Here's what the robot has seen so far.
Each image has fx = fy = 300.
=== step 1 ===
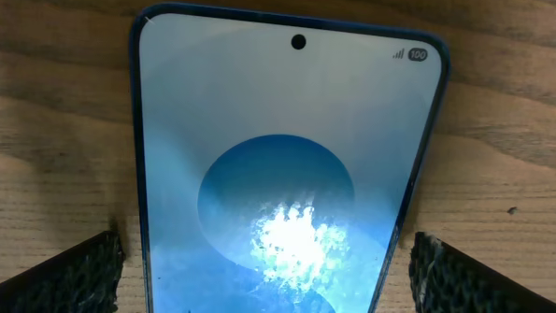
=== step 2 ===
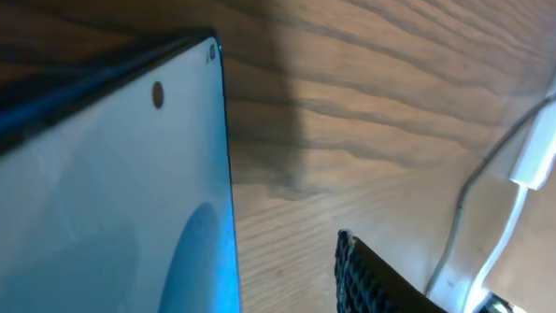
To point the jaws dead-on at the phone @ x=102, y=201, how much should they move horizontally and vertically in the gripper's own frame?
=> Go 3.5 cm left and 3.3 cm up.
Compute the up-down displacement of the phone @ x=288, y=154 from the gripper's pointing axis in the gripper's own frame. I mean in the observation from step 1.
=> 3.3 cm up in the wrist view.
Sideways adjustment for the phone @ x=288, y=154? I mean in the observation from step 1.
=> 0.6 cm right or so.
